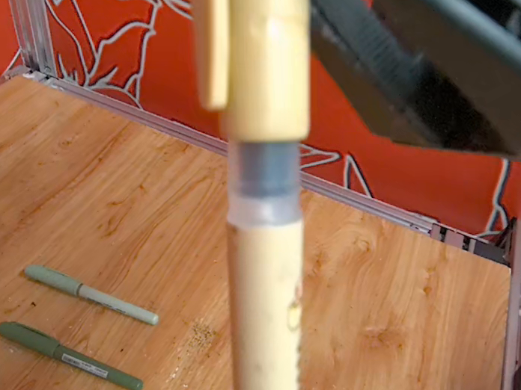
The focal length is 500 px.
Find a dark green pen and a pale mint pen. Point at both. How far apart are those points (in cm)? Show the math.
Dark green pen: at (16, 331), depth ~ 45.3 cm
Pale mint pen: at (35, 272), depth ~ 49.8 cm
Offset in the image plane ~ 4.6 cm
Depth offset = 49.8 - 45.3 = 4.5 cm
Straight-line distance = sqrt(offset in the image plane**2 + depth offset**2) = sqrt(4.6**2 + 4.5**2) = 6.4 cm
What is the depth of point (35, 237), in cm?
53.7
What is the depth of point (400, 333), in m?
0.51
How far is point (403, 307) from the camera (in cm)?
52.9
